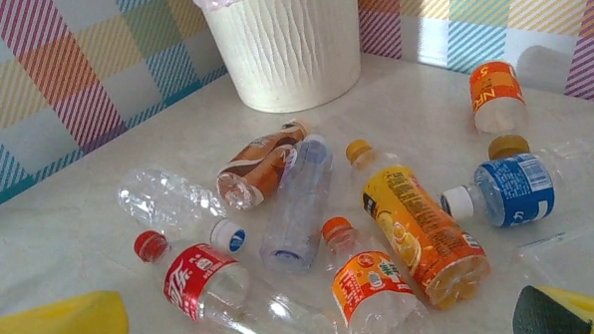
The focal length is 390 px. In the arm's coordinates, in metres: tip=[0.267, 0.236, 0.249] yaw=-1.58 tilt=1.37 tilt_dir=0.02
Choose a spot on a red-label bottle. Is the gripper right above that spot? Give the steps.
Red-label bottle: pixel (199, 280)
Spot straight below the gripper: below the image
Gap right in the image ≈ -0.129 m
Gap up in the image ≈ 0.146 m
Image right, in the arm's axes = (cos(yaw), sin(yaw)) = (cos(-1.58), sin(-1.58)) = (-0.009, -1.000)
Image up, in the arm's axes = (-sin(yaw), cos(yaw)) = (1.000, -0.009)
Move = gap right * image right + gap up * image up = -0.129 * (-0.009, -1.000) + 0.146 * (1.000, -0.009) = (0.147, 0.128) m
Target = tip + move = (0.267, 0.236) + (0.147, 0.128) = (0.414, 0.364) m
Length of the move = sqrt(0.147^2 + 0.128^2) = 0.195 m
Lined up (within 0.02 m)? 0.195 >= 0.02, so no
